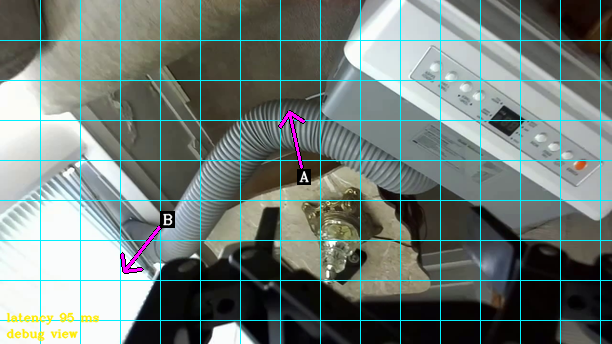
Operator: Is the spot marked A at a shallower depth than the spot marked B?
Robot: Yes.
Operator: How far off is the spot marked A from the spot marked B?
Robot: 788 mm
